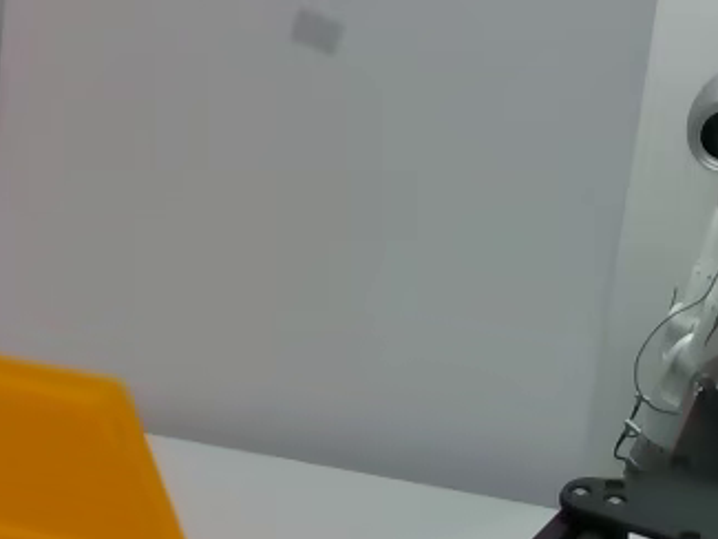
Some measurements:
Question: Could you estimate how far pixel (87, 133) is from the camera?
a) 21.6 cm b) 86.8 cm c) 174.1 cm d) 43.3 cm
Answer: b)

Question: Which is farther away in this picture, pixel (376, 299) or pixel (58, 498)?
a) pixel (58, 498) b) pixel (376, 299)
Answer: b)

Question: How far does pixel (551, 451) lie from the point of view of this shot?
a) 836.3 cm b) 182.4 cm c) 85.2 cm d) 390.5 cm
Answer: c)

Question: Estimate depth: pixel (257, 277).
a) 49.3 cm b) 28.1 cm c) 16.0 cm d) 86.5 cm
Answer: d)

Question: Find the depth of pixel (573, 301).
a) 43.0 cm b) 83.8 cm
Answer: b)

